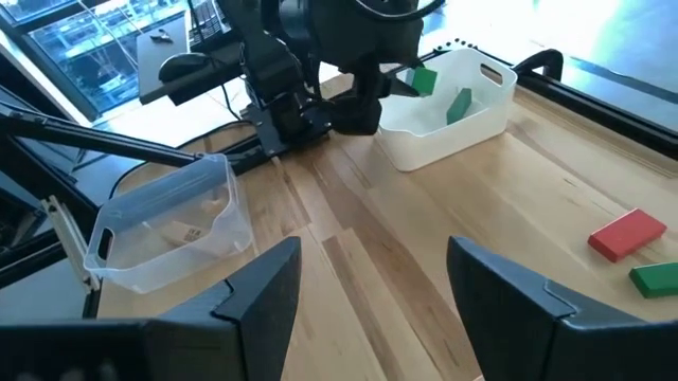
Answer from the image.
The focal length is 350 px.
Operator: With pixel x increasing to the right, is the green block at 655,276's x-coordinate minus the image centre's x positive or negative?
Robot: positive
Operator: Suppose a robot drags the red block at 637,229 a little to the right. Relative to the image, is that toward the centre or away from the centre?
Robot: away from the centre
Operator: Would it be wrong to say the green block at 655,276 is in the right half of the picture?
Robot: no
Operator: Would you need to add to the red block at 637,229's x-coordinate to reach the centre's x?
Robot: no
